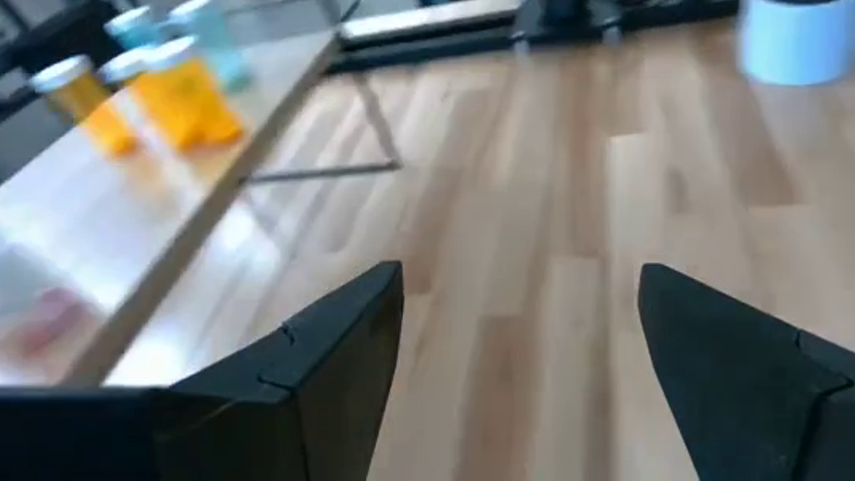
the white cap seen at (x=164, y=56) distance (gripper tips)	290mm
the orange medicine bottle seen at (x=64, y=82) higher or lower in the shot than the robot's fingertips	Higher
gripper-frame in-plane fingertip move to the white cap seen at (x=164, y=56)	197mm left and 31mm up
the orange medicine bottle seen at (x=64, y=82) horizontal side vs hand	Left
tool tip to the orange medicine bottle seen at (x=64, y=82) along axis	226mm
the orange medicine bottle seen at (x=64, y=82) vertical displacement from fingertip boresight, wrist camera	15mm up
